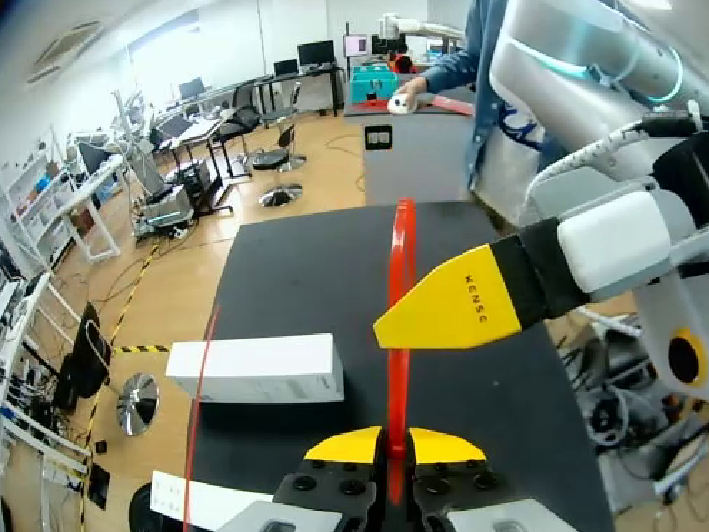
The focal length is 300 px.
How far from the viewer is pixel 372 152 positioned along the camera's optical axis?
1696mm

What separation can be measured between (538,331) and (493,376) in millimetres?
143

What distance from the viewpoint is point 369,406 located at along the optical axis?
43.8 centimetres

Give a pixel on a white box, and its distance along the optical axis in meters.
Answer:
(255,366), 0.388 meters

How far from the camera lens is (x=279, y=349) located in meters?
0.41

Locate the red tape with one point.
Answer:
[402, 282]

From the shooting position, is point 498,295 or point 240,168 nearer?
point 498,295

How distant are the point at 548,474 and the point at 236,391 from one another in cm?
50.2

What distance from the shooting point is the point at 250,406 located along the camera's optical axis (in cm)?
45.5

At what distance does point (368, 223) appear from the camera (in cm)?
77.4

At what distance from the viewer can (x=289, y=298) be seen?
61.9 centimetres

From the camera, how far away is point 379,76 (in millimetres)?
1960

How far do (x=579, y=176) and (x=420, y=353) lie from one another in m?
0.46

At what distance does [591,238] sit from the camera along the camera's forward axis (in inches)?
2.35

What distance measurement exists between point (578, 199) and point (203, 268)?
2.23 metres

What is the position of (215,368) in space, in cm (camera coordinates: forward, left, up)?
(39.1, 20.8, -14.1)

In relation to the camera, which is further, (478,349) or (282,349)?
(478,349)

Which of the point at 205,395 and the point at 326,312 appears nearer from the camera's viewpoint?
the point at 205,395

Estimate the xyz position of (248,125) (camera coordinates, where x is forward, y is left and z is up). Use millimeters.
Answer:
(2612, 1072, 1381)
